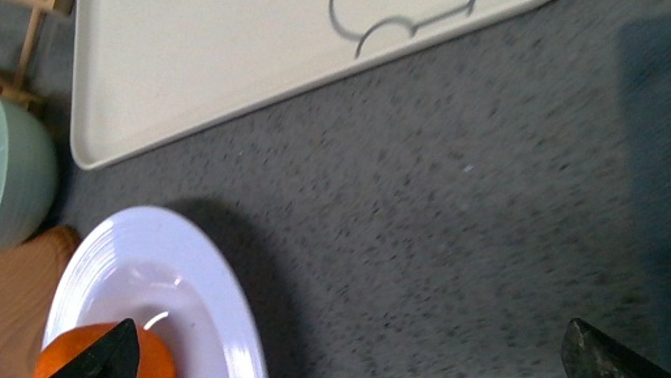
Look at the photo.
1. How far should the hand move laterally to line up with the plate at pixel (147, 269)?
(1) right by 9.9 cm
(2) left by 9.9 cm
2
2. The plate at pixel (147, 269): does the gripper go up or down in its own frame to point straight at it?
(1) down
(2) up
1
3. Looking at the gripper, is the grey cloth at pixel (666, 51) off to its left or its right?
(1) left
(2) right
2
